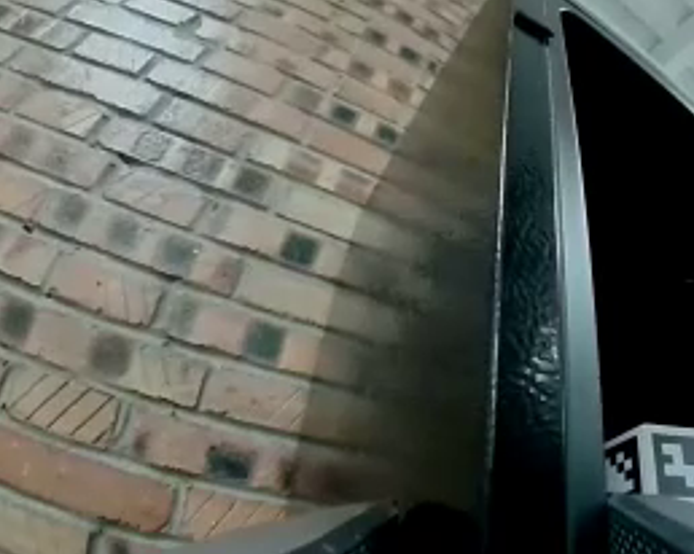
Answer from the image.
Does the point at x=197, y=259 or the point at x=539, y=283 sit farther from the camera?

The point at x=197, y=259, I'd say.

What distance is the point at x=391, y=41 from the camera at? I need it in cm.

That's 70.2 cm.

Which is the closer of the two, the point at x=197, y=275 or the point at x=646, y=541?

I'd say the point at x=646, y=541.

What's the distance from my viewpoint to the point at x=334, y=76? I need it in cm.

Maybe 62.0 cm.

What's the distance from my viewpoint to the point at x=582, y=485? I need it in cm.

8.2 cm, roughly.

